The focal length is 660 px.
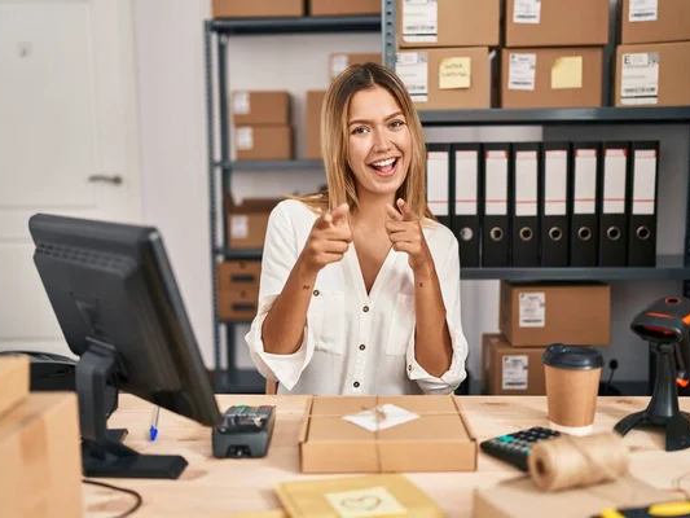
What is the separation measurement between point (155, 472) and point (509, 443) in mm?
491

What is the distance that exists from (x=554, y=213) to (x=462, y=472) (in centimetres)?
127

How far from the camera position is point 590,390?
39.4 inches

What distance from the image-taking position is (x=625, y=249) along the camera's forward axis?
1.99 meters

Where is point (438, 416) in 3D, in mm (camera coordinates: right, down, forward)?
(135, 228, 951)

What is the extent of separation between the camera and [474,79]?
195 cm

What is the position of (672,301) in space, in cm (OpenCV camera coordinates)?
(52, 7, 105)

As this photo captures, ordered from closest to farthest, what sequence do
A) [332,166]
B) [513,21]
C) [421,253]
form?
[421,253]
[332,166]
[513,21]

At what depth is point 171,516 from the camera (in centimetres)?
79

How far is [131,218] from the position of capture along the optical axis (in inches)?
130

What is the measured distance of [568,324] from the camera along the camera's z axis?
6.58 ft

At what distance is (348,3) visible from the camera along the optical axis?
9.11ft

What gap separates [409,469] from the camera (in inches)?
34.3

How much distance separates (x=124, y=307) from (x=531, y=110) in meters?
1.48

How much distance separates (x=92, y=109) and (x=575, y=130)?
230cm

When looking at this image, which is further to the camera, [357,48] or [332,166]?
[357,48]

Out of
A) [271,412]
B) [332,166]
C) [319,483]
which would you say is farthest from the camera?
[332,166]

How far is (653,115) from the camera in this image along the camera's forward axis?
1.91 meters

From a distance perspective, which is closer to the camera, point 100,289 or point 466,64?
point 100,289

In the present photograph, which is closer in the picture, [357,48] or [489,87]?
[489,87]

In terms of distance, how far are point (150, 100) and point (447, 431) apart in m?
2.78

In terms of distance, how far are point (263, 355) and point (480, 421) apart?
0.49 meters

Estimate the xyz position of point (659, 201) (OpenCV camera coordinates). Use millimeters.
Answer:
(1061, -194, 2208)
